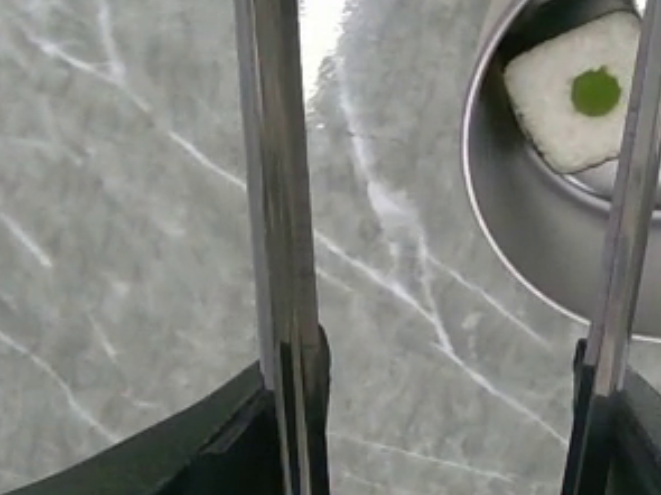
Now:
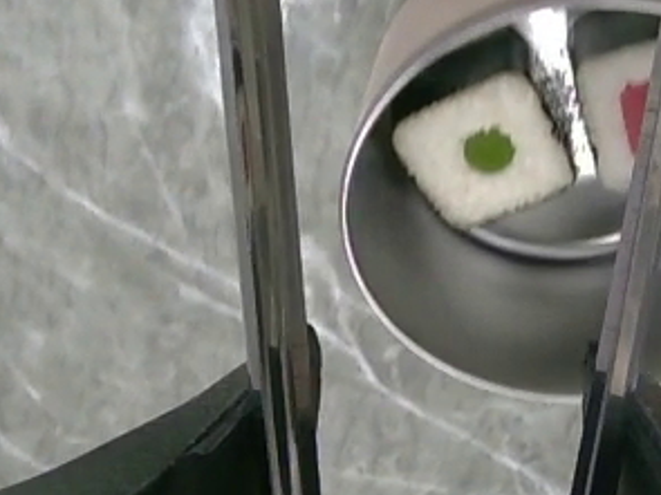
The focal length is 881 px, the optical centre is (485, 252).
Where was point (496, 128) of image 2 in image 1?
[604, 69]
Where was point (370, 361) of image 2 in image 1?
[448, 330]
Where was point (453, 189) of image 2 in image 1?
[558, 131]
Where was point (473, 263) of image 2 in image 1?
[569, 214]
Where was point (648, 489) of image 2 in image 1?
on the gripper
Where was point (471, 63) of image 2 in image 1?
[582, 2]
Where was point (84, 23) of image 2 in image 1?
out of view
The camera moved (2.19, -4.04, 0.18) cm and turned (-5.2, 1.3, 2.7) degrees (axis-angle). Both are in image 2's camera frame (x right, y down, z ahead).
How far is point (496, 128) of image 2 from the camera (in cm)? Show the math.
In image 1: (604, 69)
Lens distortion: small
With the camera's turn undone = (604, 69) rotated by (5.2, -1.3, -2.7) degrees = (575, -21)
Disparity in y = -21 - 128 = -149 px
Pixels from centre = -21 - 252 = -273 px
Depth = (focal length * move down - pixels from centre * move ahead) / disparity = (881 * (-4.04) - (-273) * 0.18) / (-149) = (-3559.24 - (-49.14)) / (-149) = -3510.1 / (-149) = 23.6 cm
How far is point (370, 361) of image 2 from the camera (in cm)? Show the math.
In image 1: (448, 330)
Lens distortion: small
With the camera's turn undone = (448, 330) rotated by (5.2, -1.3, -2.7) degrees = (430, 252)
Disparity in y = 252 - 361 = -109 px
Pixels from centre = 252 - 252 = 0 px
Depth = (focal length * move down - pixels from centre * move ahead) / disparity = (881 * (-4.04) - 0 * 0.18) / (-109) = (-3559.24 - 0) / (-109) = -3559.24 / (-109) = 32.7 cm
